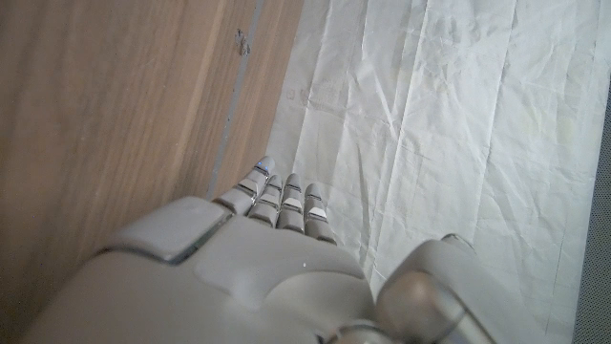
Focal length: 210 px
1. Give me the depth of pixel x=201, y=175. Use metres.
roughly 0.229 m
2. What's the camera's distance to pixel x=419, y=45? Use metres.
roughly 0.553 m
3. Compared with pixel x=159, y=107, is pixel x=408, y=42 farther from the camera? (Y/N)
Y
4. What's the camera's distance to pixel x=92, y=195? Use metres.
roughly 0.112 m
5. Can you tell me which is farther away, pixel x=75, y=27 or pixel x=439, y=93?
pixel x=439, y=93
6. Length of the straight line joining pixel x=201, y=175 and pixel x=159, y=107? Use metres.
roughly 0.095 m
